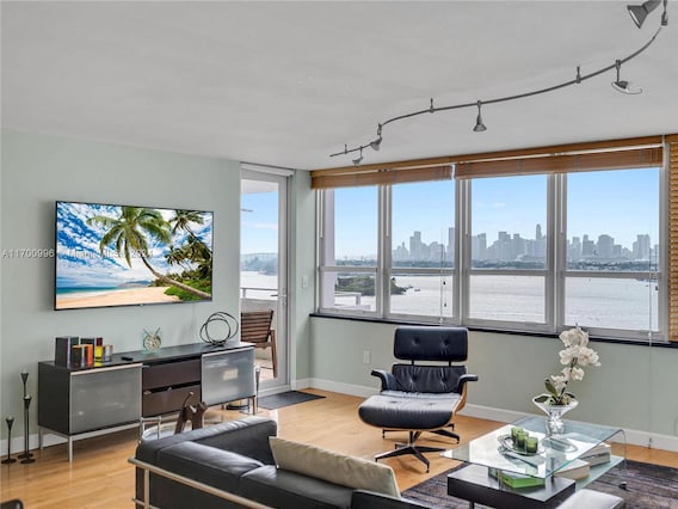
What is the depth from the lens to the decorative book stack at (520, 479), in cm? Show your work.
Opposite edges: (488, 473), (545, 484)
Actual span parallel to the image plane: about 29.9 cm
Span in the image = sqrt((545 - 488)^2 + (484 - 473)^2) = 58 px
Focal length: about 630 px
Depth = focal length * actual span / span in the image = 630 * 29.9 / 58 = 324.8 cm
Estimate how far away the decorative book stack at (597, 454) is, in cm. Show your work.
Opposite edges: (588, 463), (610, 445)
Actual span parallel to the image plane: about 16.9 cm
Span in the image = sqrt((610 - 588)^2 + (463 - 445)^2) = 28 px
Depth = focal length * actual span / span in the image = 630 * 16.9 / 28 = 380.2 cm
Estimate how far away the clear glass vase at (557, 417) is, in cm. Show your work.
Opposite edges: (532, 402), (578, 402)
Actual span parallel to the image plane: about 28.5 cm
Span in the image = 578 - 532 = 46 px
Depth = focal length * actual span / span in the image = 630 * 28.5 / 46 = 390.3 cm
